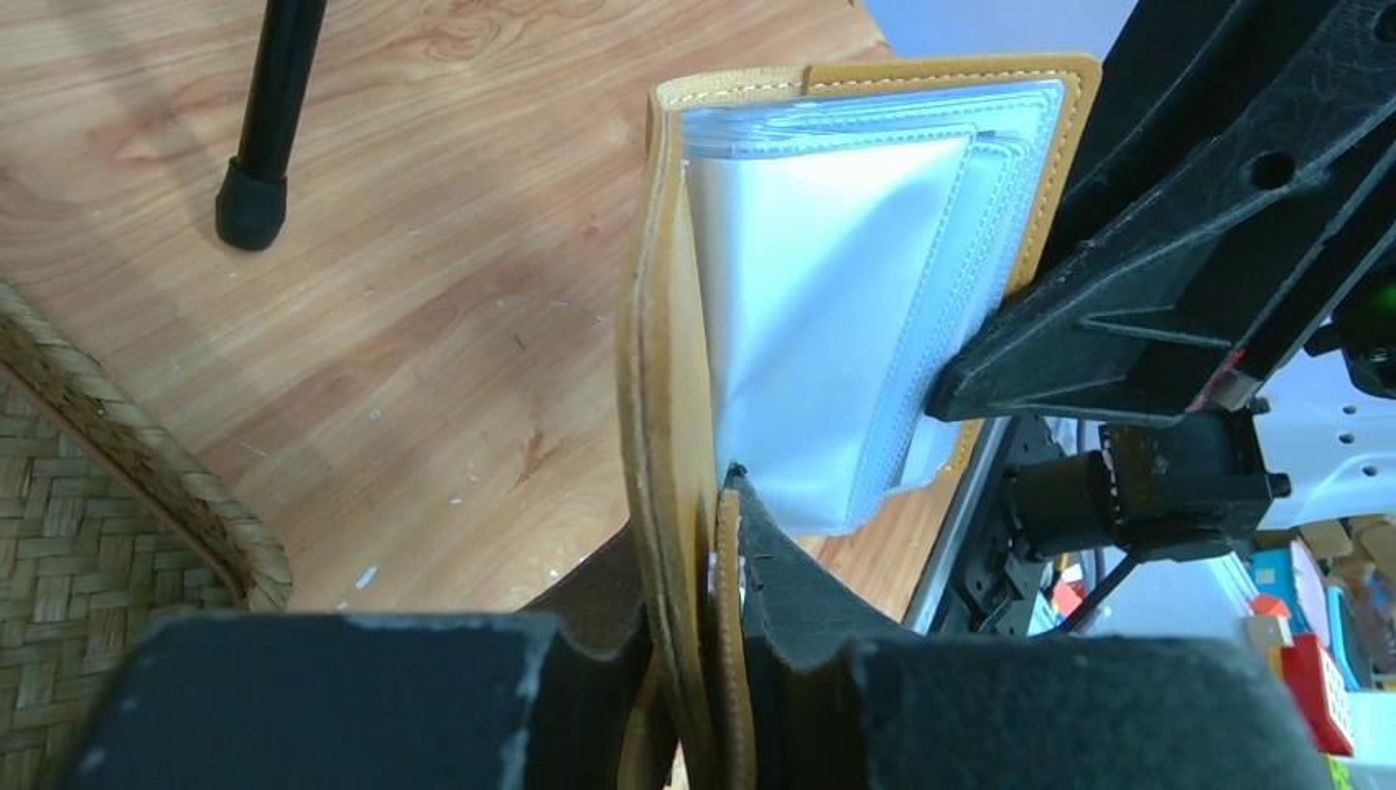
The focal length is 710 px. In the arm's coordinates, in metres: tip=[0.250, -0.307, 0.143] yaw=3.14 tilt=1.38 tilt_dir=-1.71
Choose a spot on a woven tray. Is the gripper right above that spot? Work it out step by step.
Woven tray: at (132, 543)
Where the gripper would land: (472, 581)
Offset right in the image ≈ -0.095 m
Offset up in the image ≈ -0.003 m
Image right, in the arm's axes = (cos(yaw), sin(yaw)) = (cos(3.14), sin(3.14)) = (-1.000, 0.002)
Image up, in the arm's axes = (-sin(yaw), cos(yaw)) = (-0.002, -1.000)
Move = offset right · image right + offset up · image up = -0.095 · (-1.000, 0.002) + (-0.003) · (-0.002, -1.000) = (0.095, 0.003) m
Target = tip + move = (0.250, -0.307) + (0.095, 0.003) = (0.345, -0.304) m
Distance to move = √(0.095² + 0.003²) = 0.095 m
Lined up (within 0.02 m)? 0.095 ≥ 0.02, so no
